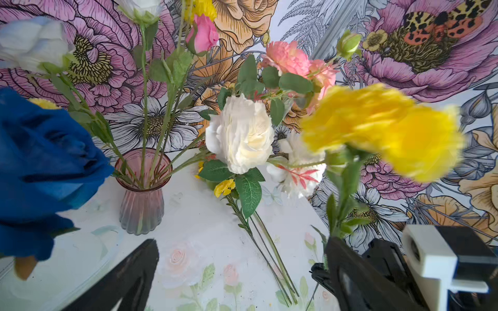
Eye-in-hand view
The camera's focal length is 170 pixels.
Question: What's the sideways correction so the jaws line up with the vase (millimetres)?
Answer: left: 213

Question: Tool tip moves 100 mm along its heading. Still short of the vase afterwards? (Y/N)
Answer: Y

